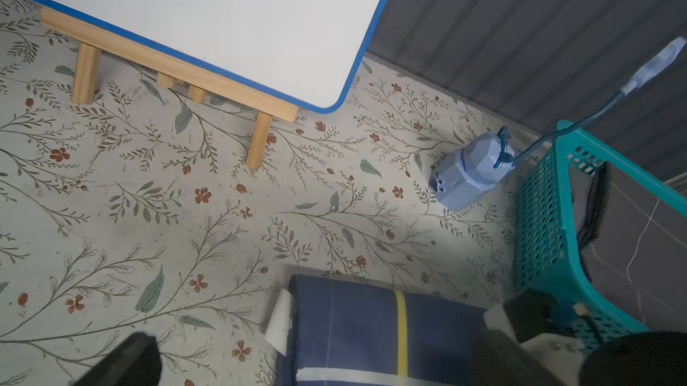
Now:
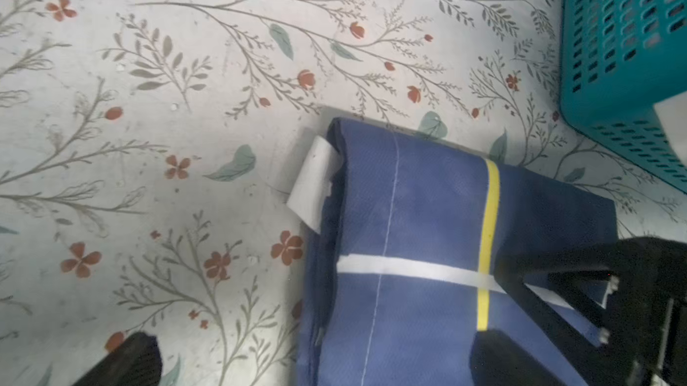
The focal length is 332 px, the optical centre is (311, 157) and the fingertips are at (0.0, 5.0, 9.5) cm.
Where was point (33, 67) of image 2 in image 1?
[231, 241]
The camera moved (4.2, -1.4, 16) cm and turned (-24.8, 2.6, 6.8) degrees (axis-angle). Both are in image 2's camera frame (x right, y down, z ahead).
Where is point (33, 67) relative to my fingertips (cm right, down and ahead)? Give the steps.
Same point in image 1: (231, 241)
Lens distortion: small
Without the rotation = (231, 241) rotated by (24.8, -2.6, -6.8) degrees = (218, 105)
Parallax in x = 218 − 33 = 185 px
Pixels from centre = 218 − 311 = -93 px
Depth = (focal length × move right − pixels from centre × move ahead) ÷ parallax = (332 × 4.2 − (-93) × 16) ÷ 185 = (1394.4 − (-1488)) ÷ 185 = 2882.4 ÷ 185 = 15.6 cm
Right of the camera ≈ -13.1 cm
Down from the camera ≈ -4.0 cm
Offset = (right, down, depth) − fingertips = (-13.1, -4.0, 15.6) − (0.0, 5.0, 9.5) = (-13.1, -9.0, 6.1) cm
If I closed now, would that point be between the fingertips? no
